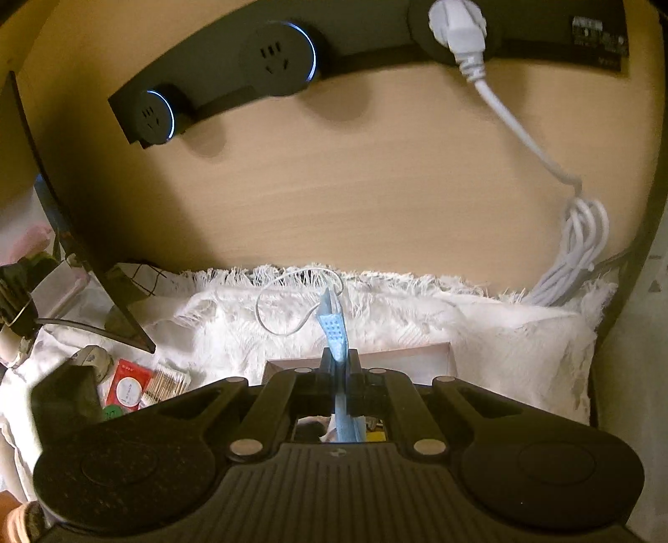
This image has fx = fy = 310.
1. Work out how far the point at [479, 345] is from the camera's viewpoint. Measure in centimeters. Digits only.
32.1
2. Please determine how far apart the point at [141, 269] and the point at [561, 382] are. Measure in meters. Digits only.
0.633
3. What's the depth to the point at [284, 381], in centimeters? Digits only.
9.0
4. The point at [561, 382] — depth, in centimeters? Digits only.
24.2
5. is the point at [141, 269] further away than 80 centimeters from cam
No.
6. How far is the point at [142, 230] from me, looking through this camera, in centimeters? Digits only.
43.1
